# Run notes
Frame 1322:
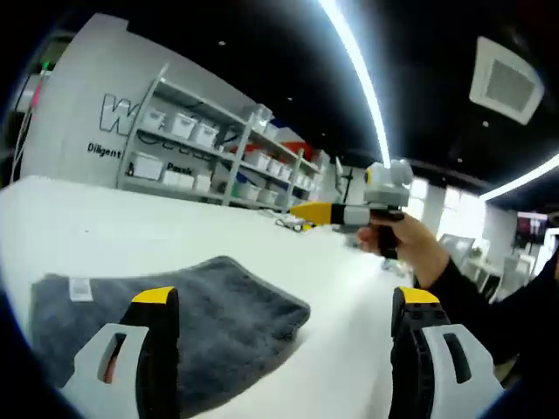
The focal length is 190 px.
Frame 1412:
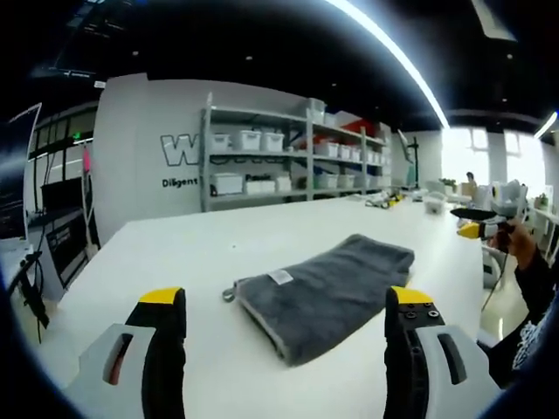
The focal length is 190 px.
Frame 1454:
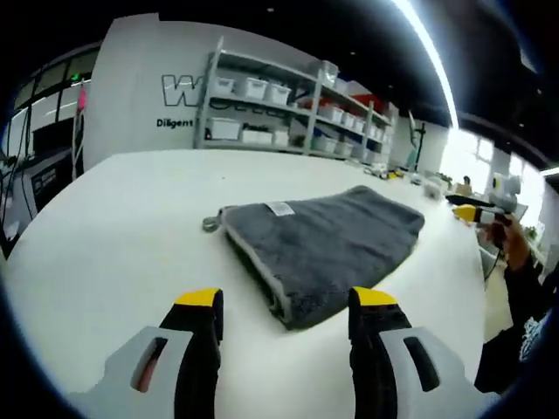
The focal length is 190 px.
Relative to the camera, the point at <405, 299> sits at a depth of 15.2 cm.
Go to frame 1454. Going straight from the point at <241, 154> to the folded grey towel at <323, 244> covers 78.8 cm.
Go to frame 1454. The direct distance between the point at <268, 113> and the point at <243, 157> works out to 228.0 cm.
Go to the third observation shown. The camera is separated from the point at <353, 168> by 118.7 cm.
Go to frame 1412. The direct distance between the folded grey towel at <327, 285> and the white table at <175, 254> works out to 40.4 cm.
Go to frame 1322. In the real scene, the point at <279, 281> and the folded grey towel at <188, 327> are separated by 24.8 cm, point to point.
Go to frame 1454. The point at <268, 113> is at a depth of 267.1 cm.
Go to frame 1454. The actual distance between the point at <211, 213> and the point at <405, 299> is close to 28.5 cm.
